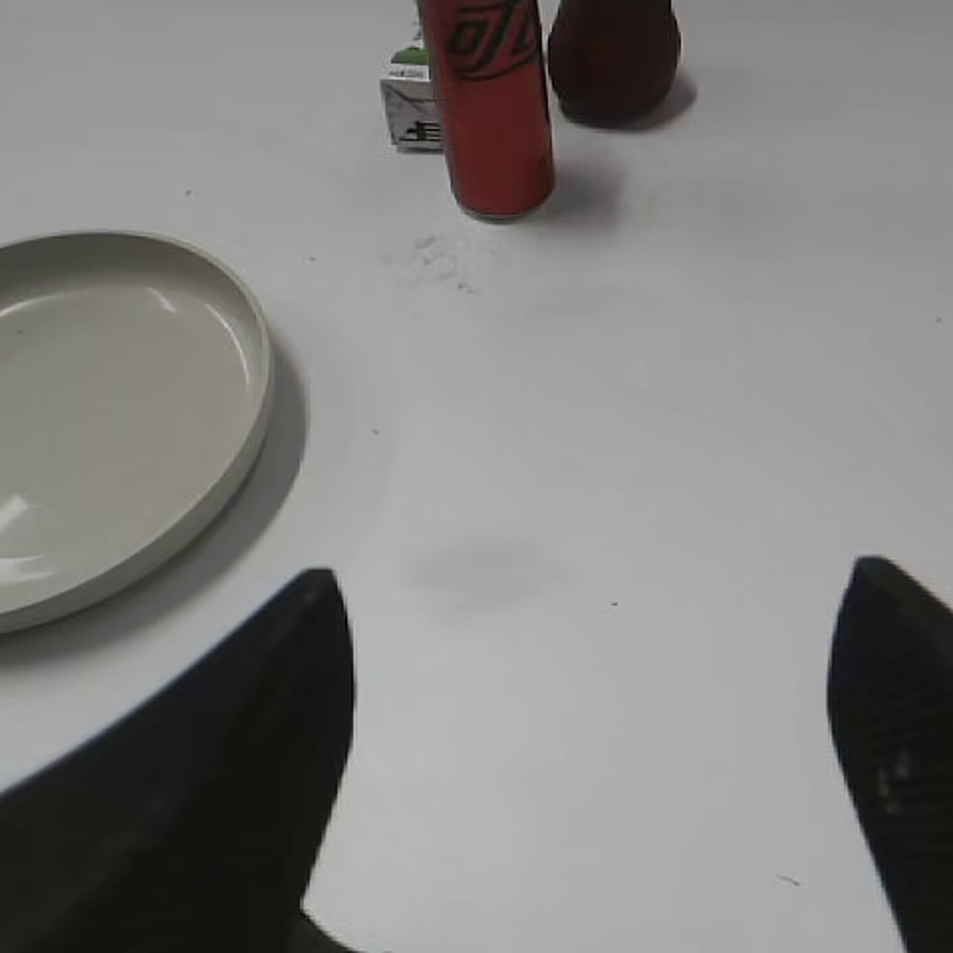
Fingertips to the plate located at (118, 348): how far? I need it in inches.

My estimate: 15.8 inches.

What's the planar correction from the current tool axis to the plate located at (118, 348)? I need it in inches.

It's 8.4 inches to the left and 2.9 inches down.

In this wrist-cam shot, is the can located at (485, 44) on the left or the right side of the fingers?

Left.

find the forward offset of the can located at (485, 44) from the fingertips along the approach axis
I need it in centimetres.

35.9 centimetres in the pointing direction.

